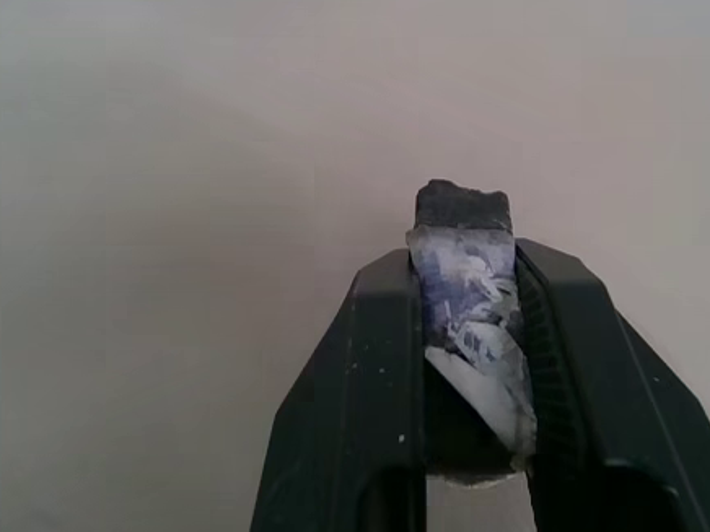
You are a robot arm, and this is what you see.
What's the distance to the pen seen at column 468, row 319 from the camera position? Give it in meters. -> 0.076
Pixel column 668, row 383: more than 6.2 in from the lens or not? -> no
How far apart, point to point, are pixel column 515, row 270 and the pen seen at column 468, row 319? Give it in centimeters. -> 1.1
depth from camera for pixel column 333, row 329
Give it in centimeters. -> 7.2
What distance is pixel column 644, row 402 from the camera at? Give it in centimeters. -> 6.1
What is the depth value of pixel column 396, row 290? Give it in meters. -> 0.075
